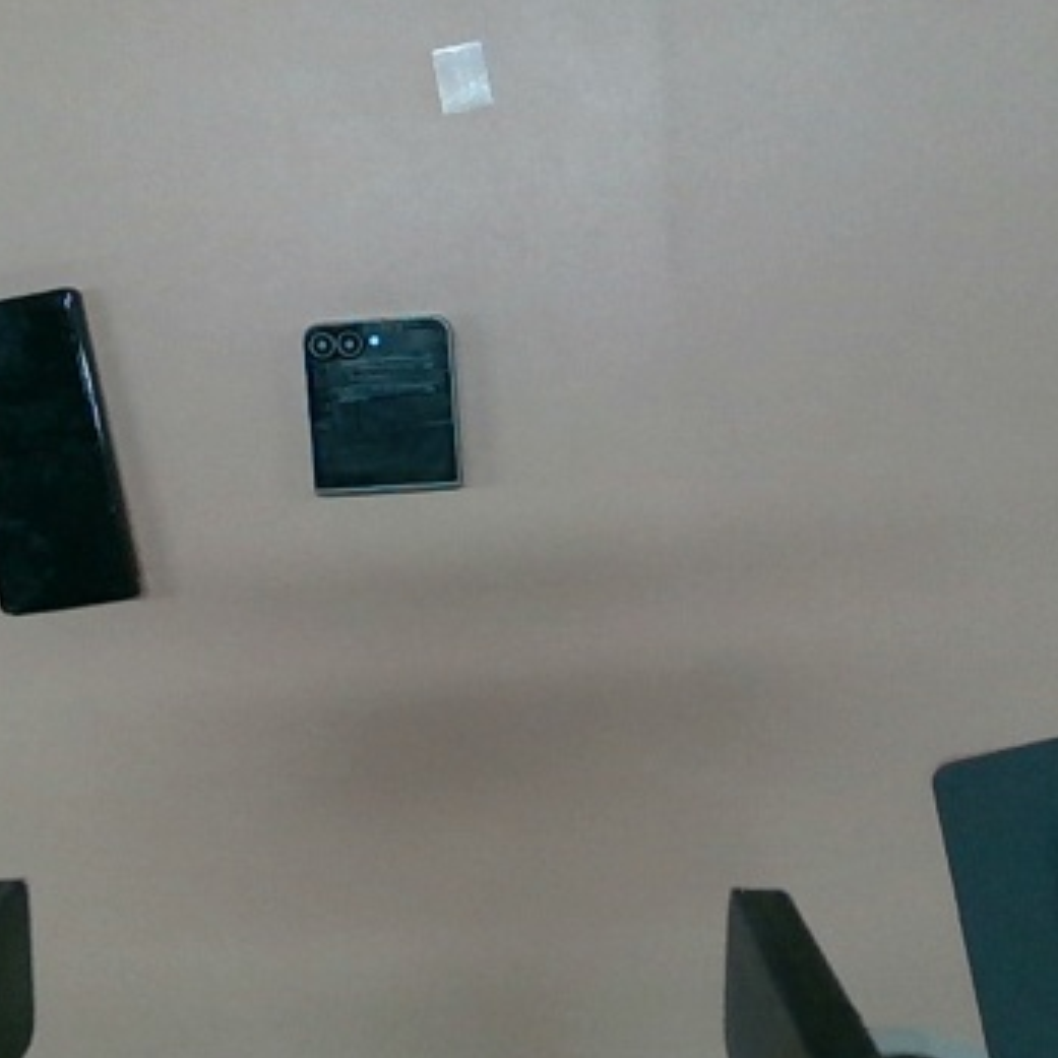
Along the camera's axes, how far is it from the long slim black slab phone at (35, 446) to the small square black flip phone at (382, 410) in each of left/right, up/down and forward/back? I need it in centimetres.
right: 17.4, up: 1.7, back: 1.3
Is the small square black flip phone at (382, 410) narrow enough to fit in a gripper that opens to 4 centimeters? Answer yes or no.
no
